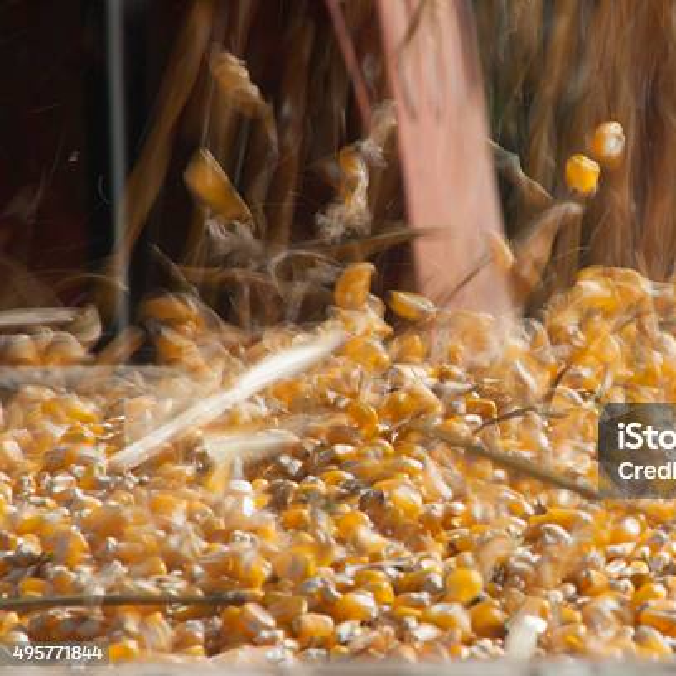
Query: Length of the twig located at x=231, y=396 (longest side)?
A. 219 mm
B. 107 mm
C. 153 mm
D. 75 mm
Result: D
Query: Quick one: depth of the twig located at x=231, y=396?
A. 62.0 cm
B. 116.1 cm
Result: A
